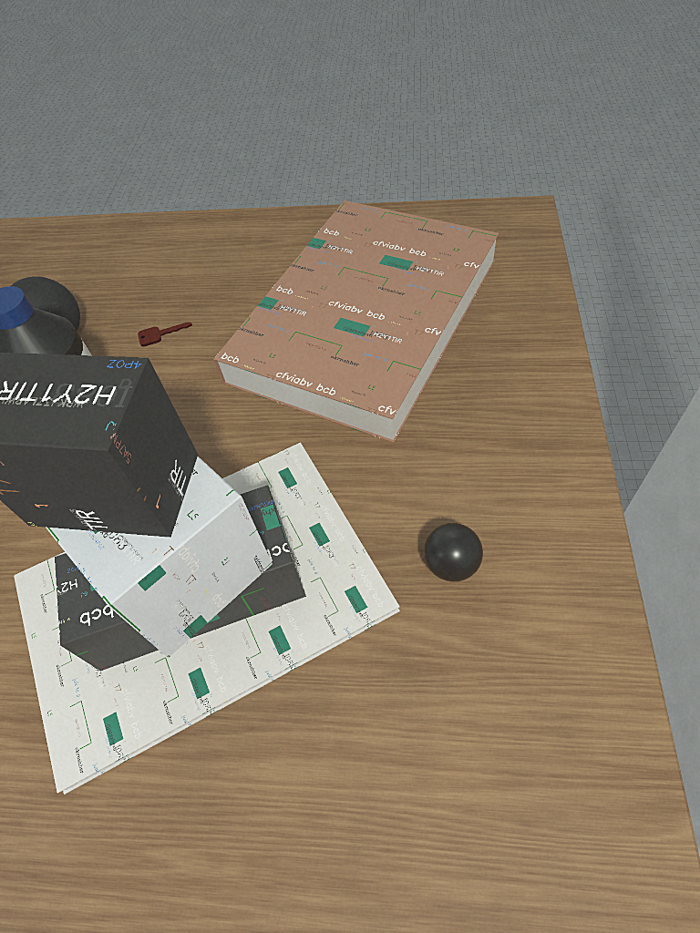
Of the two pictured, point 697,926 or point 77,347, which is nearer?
point 697,926

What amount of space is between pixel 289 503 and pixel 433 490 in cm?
11.1

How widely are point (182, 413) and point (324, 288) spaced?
173mm

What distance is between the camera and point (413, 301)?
53.1 cm

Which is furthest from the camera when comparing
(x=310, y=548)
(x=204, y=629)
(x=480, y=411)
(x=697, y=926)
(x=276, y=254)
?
(x=276, y=254)

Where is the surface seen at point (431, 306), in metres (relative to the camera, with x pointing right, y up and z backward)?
(0.072, 0.141, -0.525)

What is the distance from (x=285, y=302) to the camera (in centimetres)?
54.4

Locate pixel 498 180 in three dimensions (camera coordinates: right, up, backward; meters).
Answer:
(0.550, 1.062, -2.207)

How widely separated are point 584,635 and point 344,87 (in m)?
2.984

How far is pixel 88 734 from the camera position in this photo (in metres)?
0.368

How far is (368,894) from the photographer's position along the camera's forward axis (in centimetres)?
31.9

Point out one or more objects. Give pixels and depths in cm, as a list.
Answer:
- box [91,444]: 22.6 cm
- key [156,333]: 57.8 cm

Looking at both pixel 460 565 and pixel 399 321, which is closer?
pixel 460 565

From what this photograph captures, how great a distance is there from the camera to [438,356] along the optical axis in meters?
0.530

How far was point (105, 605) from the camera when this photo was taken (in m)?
0.355

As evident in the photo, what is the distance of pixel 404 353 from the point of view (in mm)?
496

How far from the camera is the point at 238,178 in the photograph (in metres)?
2.370

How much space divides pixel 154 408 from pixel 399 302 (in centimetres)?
32.5
